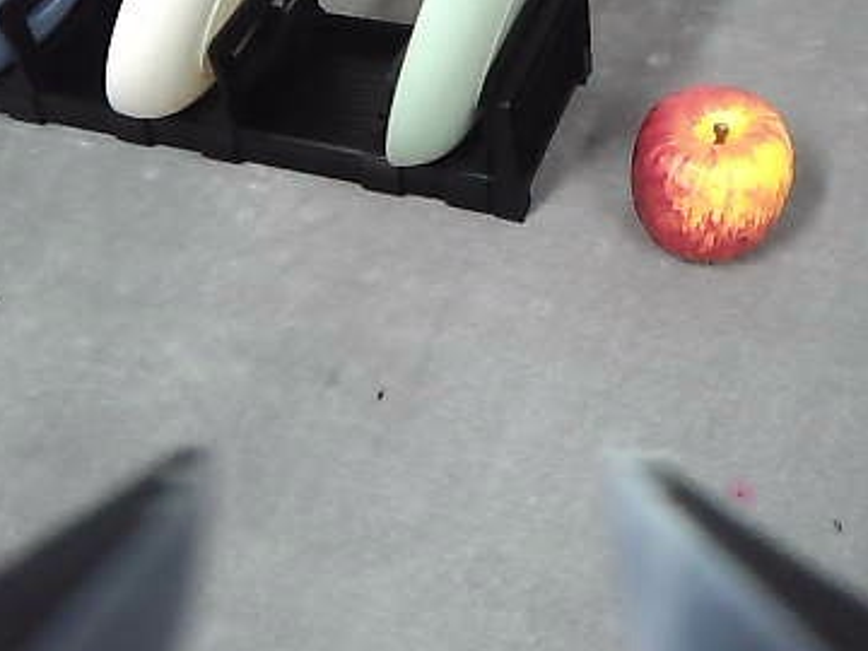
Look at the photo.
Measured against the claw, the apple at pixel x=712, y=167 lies right.
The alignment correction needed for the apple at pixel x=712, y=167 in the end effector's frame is 12.0 cm right and 5.7 cm down.
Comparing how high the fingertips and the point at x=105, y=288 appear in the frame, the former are lower.
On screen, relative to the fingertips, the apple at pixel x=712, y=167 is higher.
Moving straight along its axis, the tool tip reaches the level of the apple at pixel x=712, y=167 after 32.7 cm.
